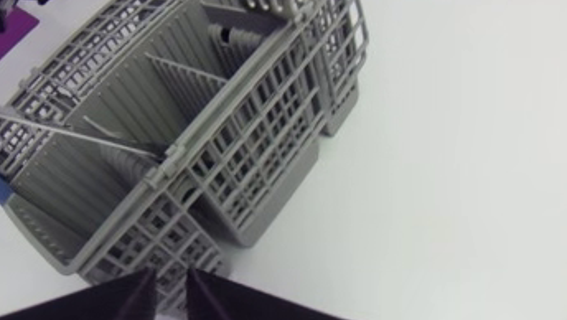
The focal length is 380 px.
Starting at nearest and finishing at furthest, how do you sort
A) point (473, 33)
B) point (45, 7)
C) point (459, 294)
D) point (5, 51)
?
point (459, 294) → point (473, 33) → point (5, 51) → point (45, 7)

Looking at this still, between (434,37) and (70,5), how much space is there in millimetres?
581

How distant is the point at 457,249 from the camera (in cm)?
21.2

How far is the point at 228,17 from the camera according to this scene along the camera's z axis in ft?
0.683

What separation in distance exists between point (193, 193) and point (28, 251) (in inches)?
8.94

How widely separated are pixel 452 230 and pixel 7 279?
1.183 ft

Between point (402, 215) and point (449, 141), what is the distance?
0.225 ft

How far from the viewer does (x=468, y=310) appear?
0.190 metres

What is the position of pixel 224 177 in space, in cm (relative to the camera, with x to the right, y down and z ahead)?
(-2.8, 0.8, 17.9)

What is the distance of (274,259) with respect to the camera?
232 mm

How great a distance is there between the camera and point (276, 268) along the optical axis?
0.229 meters

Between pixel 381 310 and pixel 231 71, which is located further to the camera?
pixel 231 71

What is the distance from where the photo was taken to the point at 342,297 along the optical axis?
0.211 m

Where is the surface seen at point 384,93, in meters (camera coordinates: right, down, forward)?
(0.083, -0.052, 0.289)

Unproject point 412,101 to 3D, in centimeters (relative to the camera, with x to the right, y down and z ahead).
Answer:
(10.3, -4.5, 28.0)

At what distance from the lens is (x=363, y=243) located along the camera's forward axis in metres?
0.228

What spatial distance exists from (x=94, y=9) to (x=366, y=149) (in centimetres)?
48.0

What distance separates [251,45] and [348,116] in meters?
0.105

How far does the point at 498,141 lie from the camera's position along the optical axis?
0.807 feet

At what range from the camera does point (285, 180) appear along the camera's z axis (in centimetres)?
23.5

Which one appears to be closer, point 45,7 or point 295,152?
point 295,152

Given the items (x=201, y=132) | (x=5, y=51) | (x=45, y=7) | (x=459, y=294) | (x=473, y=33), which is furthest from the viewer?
(x=45, y=7)

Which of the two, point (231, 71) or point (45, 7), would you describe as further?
point (45, 7)
